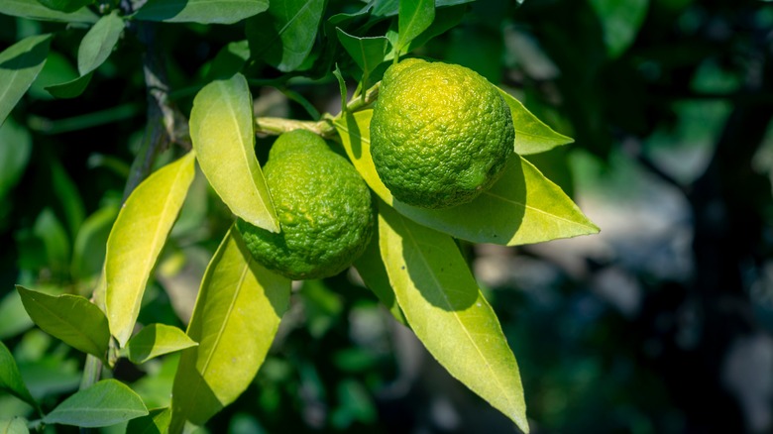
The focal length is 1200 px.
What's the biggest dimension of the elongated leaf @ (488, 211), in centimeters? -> Roughly 11.3 cm at its longest.
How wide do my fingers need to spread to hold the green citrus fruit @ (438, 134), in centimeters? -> 6.2 cm or so.
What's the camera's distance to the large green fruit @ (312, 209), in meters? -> I'd say 0.519 m.
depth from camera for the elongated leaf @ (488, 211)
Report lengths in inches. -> Somewhere near 20.8 in.
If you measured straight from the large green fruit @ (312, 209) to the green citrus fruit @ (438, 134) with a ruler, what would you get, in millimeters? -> 69 mm or so.
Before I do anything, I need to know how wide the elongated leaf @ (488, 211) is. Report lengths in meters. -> It measures about 0.042 m.
